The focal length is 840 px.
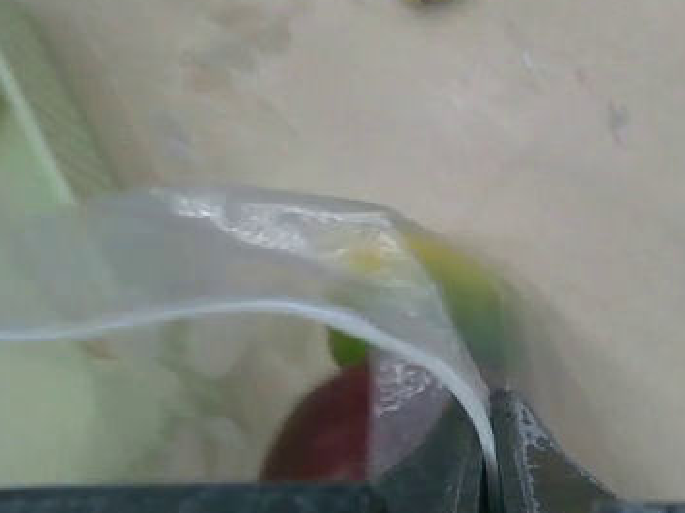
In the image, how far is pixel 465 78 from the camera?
39.2cm

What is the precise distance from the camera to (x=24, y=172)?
0.453 metres

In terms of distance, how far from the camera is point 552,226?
1.175ft

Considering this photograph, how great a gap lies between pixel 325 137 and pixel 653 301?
17.2 cm

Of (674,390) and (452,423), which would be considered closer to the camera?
(452,423)

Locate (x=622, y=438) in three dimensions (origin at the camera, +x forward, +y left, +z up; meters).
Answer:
(0.325, -0.112, -0.073)

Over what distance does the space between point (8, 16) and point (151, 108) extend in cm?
7.7

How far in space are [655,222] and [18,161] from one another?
12.47 inches

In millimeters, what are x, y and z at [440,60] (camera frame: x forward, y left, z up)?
(399, -48, 94)

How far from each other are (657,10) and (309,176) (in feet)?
0.598

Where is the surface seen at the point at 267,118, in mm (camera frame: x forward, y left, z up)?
(420, 35, 68)

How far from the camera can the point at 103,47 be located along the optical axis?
46.5 centimetres

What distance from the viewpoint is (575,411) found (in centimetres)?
33.4

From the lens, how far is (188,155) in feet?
1.407

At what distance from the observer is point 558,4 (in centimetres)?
38.7

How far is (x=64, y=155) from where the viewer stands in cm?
37.3

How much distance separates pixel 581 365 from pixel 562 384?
11mm

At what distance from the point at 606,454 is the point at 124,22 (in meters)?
0.330

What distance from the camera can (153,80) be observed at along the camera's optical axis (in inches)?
17.66
